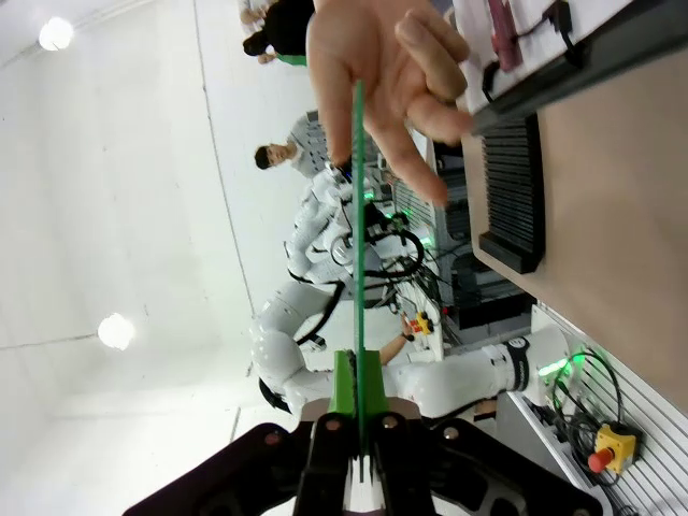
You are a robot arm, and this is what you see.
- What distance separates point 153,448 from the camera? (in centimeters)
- roughly 353.9 cm
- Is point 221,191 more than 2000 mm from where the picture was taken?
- yes
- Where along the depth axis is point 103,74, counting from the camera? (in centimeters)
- roughly 395.4 cm
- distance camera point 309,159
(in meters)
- roughly 2.919 m
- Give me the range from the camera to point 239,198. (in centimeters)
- roughly 501.9 cm
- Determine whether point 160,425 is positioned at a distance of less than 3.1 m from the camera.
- no
